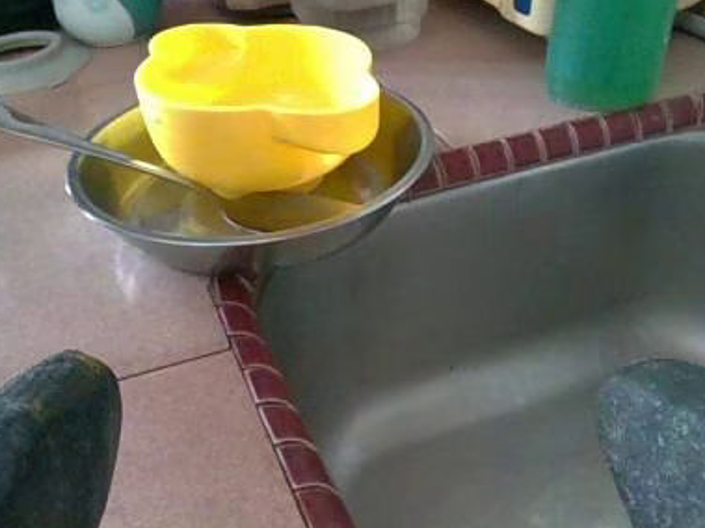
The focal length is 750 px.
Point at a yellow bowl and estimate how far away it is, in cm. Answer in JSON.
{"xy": [250, 108], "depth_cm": 28.8}
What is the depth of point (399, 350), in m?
0.41
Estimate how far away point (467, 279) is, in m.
0.40
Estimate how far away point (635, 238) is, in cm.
42.4
